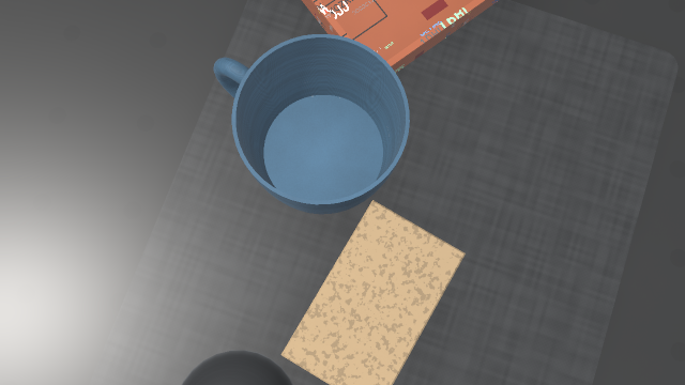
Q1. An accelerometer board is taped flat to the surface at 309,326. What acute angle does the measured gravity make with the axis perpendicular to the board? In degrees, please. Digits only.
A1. 0

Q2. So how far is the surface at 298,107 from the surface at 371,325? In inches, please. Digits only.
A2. 6.1

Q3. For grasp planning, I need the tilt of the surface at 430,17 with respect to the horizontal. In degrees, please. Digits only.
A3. 0

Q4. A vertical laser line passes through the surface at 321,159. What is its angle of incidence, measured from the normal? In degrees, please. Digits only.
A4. 0

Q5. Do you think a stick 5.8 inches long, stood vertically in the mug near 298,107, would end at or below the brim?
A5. no

